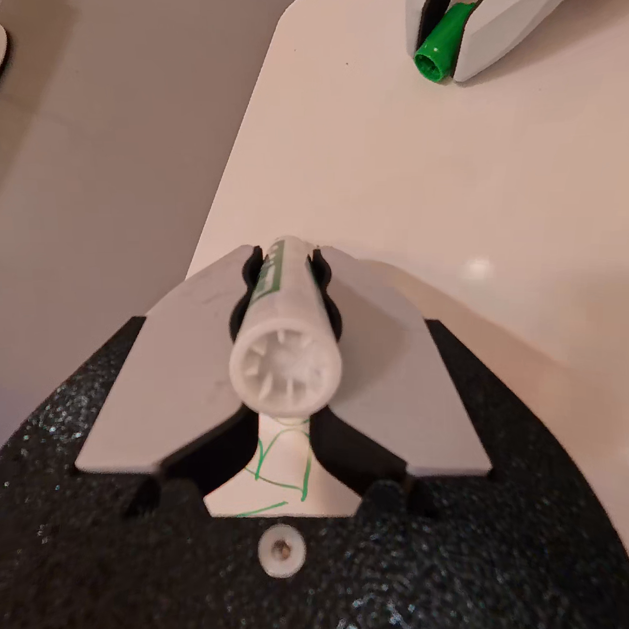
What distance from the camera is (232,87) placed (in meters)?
0.201

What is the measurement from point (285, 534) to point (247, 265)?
7.4 cm

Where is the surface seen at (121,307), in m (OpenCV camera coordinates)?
(-0.107, -0.006, 0.207)

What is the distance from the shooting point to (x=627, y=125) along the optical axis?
14.8 centimetres

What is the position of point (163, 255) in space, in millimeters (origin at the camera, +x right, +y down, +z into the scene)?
(-83, -33, 203)

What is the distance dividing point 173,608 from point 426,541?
0.032 meters

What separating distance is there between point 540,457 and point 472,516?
0.058 ft

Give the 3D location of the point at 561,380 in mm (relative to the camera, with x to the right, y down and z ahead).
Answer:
(86, 21, 147)

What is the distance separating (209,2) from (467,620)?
0.939 ft

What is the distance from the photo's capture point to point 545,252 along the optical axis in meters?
0.152

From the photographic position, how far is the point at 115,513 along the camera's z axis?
5.7cm

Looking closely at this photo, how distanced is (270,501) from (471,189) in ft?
0.509

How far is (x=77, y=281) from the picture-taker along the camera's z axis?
21.8cm

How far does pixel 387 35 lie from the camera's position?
0.584 feet

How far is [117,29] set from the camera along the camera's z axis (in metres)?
0.232

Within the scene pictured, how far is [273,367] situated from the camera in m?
0.066

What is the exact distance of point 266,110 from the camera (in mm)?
193
